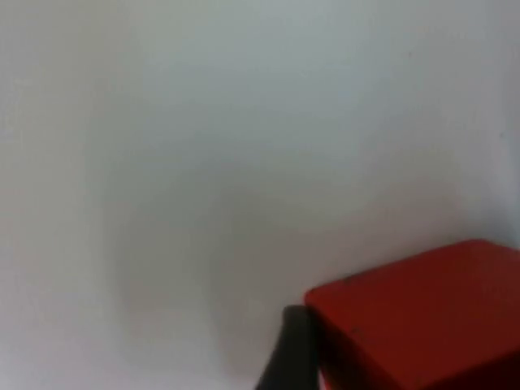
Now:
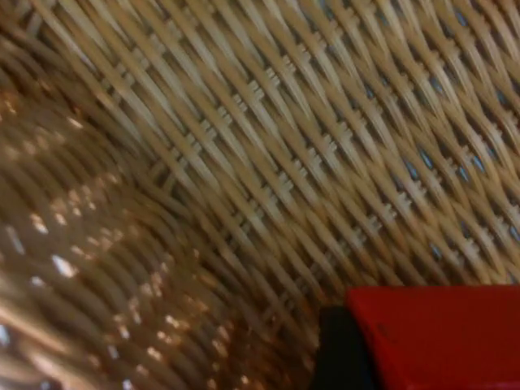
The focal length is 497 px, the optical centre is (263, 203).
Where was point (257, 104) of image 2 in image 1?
out of view
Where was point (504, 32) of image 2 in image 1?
out of view
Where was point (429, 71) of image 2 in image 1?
out of view
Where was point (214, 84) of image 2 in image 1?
out of view
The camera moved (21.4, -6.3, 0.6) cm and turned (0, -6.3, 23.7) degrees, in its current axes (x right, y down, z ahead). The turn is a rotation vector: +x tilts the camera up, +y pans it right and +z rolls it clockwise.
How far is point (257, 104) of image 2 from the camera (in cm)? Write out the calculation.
Match in image 1: out of view, so can't triangulate
Estimated depth ≈ 13.3 cm
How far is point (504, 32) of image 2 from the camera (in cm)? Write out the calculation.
Match in image 1: out of view, so can't triangulate
Estimated depth ≈ 14.3 cm
